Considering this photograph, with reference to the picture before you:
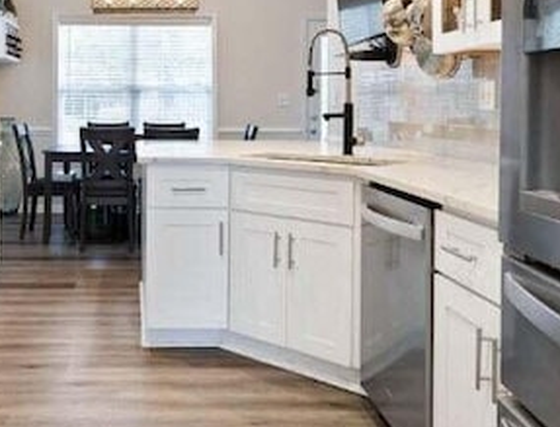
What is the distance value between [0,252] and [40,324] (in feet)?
6.23

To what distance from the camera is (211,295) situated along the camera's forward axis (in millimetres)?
3313

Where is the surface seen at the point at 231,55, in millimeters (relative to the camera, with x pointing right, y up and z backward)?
(-537, 1737, -7776)

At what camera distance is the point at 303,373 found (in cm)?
309

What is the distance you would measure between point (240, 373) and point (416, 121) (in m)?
1.47

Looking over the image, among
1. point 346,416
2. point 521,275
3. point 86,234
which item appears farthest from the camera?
point 86,234

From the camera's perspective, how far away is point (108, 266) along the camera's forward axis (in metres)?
5.03

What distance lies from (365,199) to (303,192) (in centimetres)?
35

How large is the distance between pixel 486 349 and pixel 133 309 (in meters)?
2.55

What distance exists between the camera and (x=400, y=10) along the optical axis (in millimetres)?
3276

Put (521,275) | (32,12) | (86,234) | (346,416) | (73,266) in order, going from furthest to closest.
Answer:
(32,12) → (86,234) → (73,266) → (346,416) → (521,275)

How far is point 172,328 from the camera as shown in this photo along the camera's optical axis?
10.9 feet

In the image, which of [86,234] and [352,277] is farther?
[86,234]

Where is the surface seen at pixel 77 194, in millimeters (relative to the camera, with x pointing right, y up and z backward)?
(-1633, 162, -5766)

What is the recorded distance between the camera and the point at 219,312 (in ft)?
10.9

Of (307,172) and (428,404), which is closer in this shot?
(428,404)

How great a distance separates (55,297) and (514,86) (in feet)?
11.6

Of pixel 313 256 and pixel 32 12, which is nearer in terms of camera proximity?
pixel 313 256

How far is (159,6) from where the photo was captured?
579cm

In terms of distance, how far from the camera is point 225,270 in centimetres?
329

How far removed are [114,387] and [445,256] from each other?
1.53m

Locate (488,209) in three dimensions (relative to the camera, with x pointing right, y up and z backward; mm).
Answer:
(475, 15, -1704)

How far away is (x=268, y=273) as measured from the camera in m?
3.13
